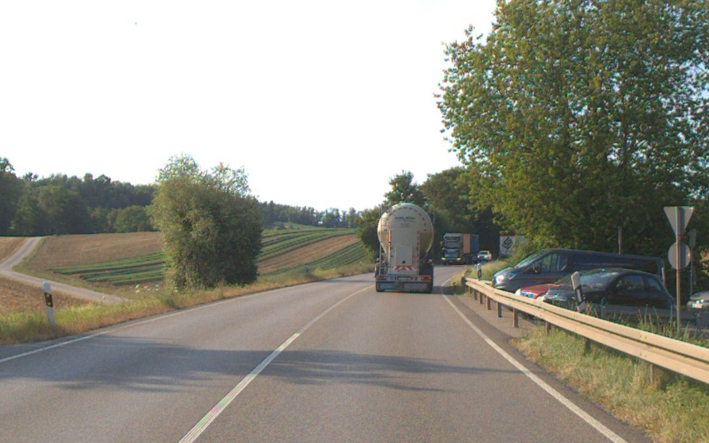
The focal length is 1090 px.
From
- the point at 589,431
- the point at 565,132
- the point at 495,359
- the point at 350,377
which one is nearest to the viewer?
the point at 589,431

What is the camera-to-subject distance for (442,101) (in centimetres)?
4580

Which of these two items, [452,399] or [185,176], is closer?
[452,399]

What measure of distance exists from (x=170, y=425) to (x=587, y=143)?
107 ft

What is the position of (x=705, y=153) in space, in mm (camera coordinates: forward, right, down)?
(39523, 12733, -2369)

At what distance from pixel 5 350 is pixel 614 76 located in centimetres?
2910

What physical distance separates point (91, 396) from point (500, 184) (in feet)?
110

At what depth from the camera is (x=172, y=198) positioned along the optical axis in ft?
234

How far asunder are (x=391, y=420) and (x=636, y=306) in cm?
1609

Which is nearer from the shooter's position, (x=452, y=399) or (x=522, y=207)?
(x=452, y=399)

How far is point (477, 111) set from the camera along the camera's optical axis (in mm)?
43870

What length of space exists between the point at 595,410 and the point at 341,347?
294 inches

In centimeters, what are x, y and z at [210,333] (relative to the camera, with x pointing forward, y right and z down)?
(2129, -280, 209)

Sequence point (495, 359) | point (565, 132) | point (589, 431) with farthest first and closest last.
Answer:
point (565, 132), point (495, 359), point (589, 431)

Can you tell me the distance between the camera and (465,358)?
55.2ft

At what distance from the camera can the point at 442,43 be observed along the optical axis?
46.1 meters

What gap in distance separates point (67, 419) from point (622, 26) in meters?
33.5

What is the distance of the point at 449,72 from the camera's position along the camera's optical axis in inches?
1794

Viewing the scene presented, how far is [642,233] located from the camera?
1741 inches

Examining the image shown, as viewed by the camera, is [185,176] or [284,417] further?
[185,176]

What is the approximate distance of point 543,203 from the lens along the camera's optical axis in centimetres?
4268

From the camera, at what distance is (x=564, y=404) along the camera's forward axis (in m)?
11.6

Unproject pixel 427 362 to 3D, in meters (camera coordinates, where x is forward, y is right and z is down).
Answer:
(16.22, 1.10, 2.00)
